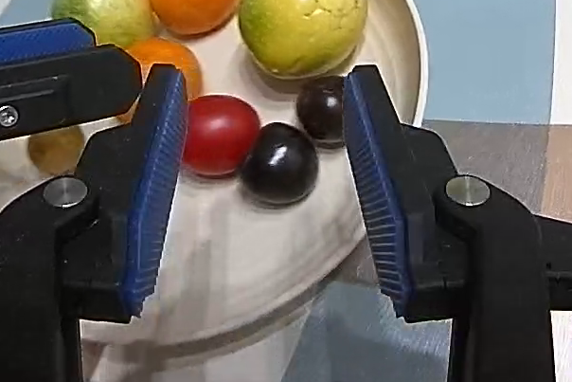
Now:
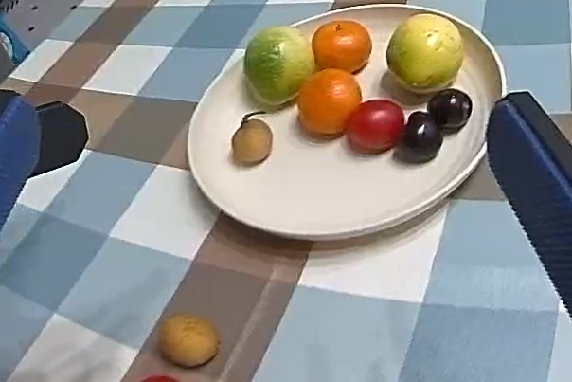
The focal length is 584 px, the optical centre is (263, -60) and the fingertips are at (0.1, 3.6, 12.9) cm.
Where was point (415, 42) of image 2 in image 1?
out of view
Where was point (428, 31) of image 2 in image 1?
out of view
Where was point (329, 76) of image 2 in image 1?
[149, 48]
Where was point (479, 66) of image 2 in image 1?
[391, 22]
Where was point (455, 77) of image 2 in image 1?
[355, 47]
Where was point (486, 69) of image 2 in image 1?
[399, 25]
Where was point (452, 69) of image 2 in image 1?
[342, 42]
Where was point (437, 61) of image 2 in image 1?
[309, 33]
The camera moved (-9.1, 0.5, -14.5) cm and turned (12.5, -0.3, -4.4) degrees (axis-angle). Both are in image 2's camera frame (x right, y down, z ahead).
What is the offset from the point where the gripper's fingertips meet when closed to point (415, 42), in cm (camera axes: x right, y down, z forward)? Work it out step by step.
In image 1: out of view, so can't triangulate
Estimated depth ≈ 34.5 cm
Right of the camera ≈ 9.3 cm
Down from the camera ≈ 6.2 cm
From the fingertips = (right, down, depth) − fingertips = (9.3, 6.2, 34.5) − (0.1, 3.6, 12.9) = (9.2, 2.6, 21.6) cm
Between the fingers? no
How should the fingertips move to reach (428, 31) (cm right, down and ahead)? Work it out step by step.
In image 1: out of view, so can't triangulate
Estimated depth ≈ 34.6 cm
Right of the camera ≈ 10.2 cm
Down from the camera ≈ 5.6 cm
From the fingertips = (right, down, depth) − fingertips = (10.2, 5.6, 34.6) − (0.1, 3.6, 12.9) = (10.1, 2.0, 21.7) cm
Between the fingers? no
